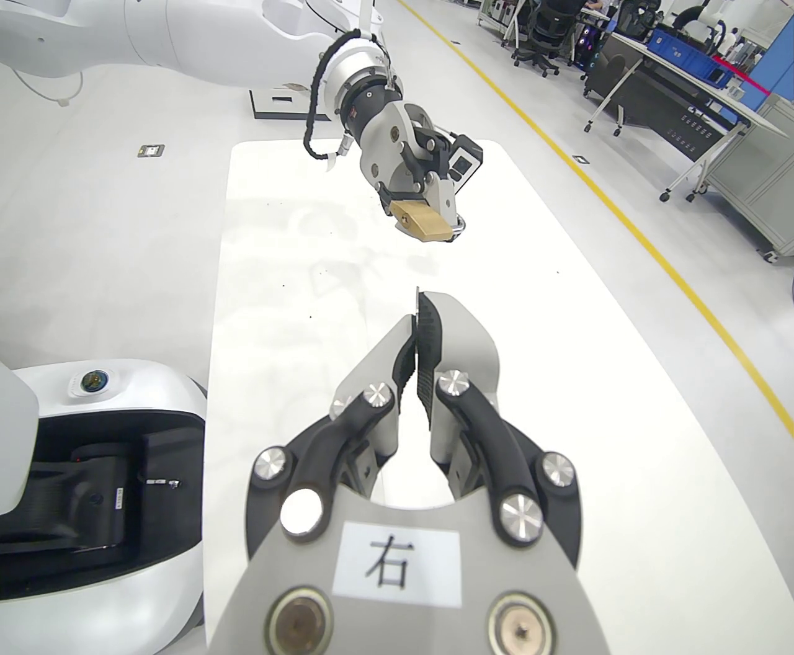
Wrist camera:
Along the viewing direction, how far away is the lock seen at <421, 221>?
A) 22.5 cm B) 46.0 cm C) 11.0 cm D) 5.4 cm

A

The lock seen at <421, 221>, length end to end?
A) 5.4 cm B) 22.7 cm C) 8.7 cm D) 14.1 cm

A

